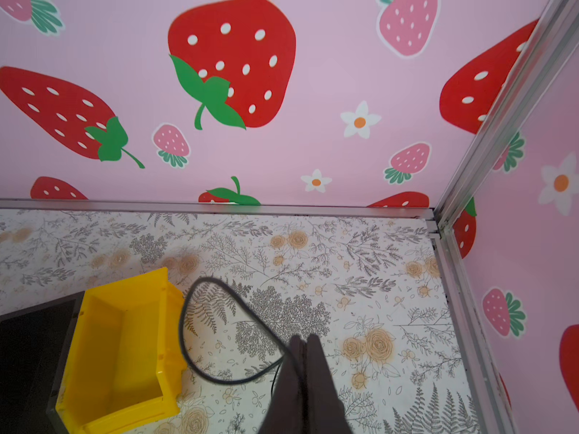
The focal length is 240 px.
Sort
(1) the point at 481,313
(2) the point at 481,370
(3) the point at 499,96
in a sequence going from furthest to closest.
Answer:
(1) the point at 481,313 → (2) the point at 481,370 → (3) the point at 499,96

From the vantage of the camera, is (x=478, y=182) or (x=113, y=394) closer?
(x=113, y=394)

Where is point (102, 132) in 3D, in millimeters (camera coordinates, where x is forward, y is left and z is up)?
(473, 344, 148)

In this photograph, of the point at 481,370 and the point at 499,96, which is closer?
the point at 499,96

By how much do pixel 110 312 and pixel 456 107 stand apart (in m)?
0.614

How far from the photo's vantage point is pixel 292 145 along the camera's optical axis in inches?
17.22

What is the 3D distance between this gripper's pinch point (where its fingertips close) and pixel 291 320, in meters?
0.330

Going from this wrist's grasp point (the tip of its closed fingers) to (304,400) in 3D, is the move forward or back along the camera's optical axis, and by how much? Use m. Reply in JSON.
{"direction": "back", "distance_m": 0.023}

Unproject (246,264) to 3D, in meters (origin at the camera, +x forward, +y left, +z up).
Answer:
(0.472, 0.080, -0.085)

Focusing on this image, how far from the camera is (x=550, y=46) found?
9.86 inches

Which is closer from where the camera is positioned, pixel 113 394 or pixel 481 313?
pixel 113 394

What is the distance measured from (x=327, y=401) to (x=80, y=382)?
415 mm

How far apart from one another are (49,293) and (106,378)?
0.232 metres

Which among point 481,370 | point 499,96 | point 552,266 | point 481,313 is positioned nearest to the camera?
point 552,266

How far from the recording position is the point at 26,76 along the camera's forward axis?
405 mm

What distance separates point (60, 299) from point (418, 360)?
53.4 centimetres

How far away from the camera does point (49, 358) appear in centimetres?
41.4

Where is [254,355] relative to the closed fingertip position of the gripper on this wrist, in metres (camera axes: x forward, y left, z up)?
(0.289, 0.057, -0.151)

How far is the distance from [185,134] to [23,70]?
23.9 centimetres

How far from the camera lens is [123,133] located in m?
0.468

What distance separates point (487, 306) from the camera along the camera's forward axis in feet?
1.267

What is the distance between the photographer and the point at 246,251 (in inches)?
19.24

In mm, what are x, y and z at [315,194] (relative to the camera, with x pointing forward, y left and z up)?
(528, -59, 47)

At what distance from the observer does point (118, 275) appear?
1.613ft

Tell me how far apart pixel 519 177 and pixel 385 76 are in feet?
0.757

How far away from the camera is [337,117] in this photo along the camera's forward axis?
384mm

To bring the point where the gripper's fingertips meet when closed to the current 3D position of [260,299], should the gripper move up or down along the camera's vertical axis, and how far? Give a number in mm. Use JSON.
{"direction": "down", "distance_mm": 86}
